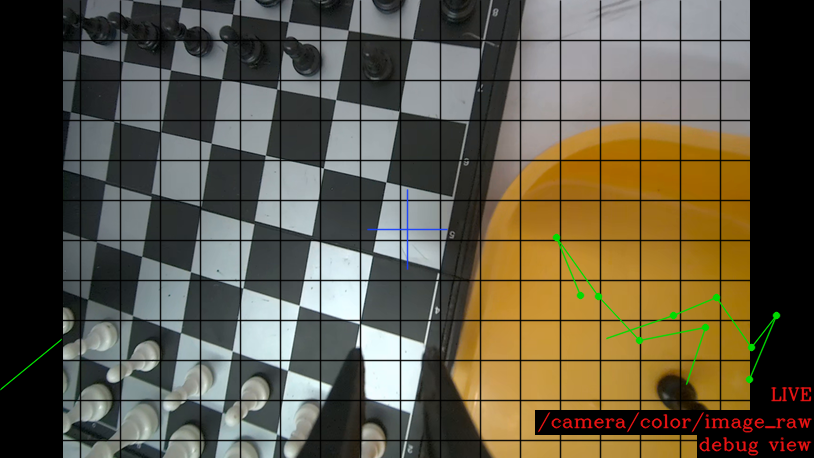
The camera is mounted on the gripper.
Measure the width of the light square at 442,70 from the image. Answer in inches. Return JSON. {"answer_in": 1.4}
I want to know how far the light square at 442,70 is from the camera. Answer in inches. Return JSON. {"answer_in": 6.4}
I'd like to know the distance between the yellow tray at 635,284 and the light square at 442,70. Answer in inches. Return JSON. {"answer_in": 5.6}
